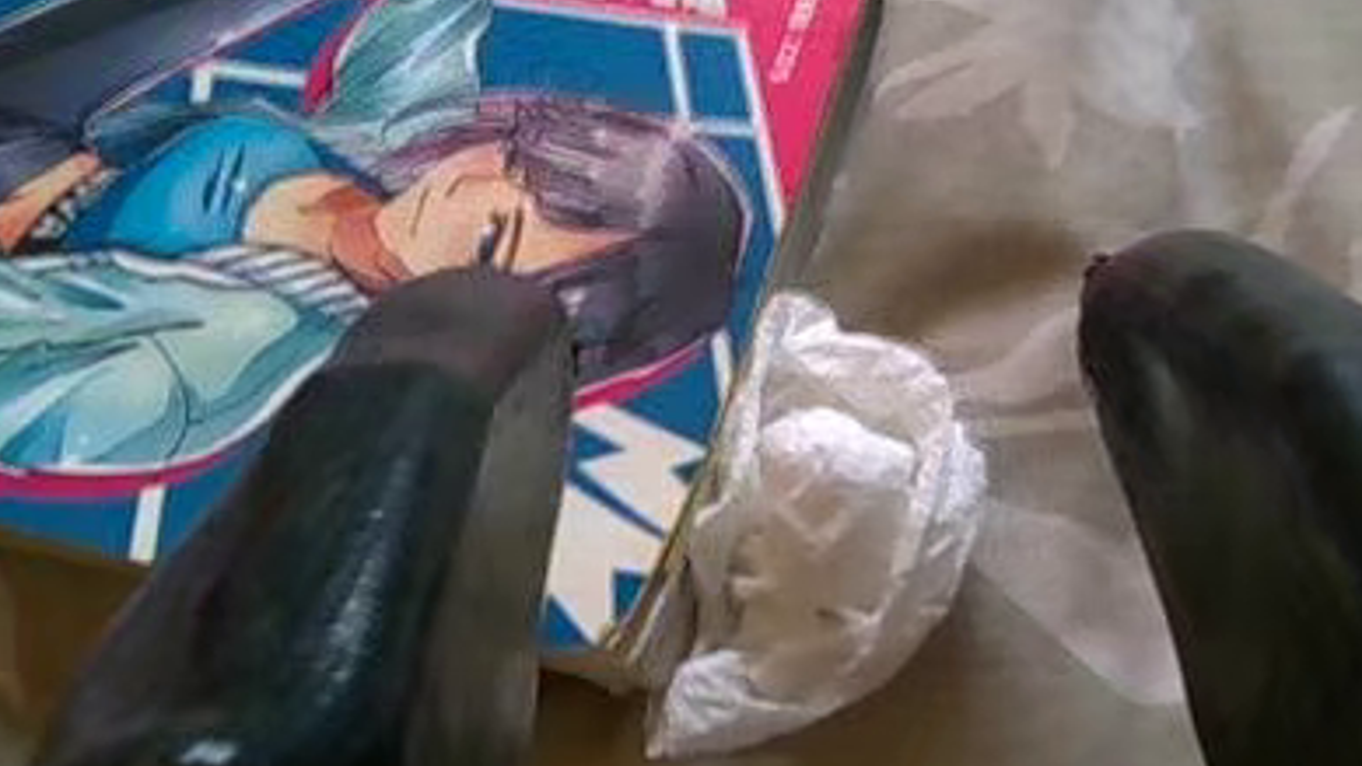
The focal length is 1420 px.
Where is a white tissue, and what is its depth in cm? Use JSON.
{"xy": [835, 529], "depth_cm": 16.2}
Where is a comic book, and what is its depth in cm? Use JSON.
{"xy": [141, 43], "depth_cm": 20.9}
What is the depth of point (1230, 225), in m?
0.191
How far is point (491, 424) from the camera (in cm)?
7.4
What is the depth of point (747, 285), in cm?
17.9
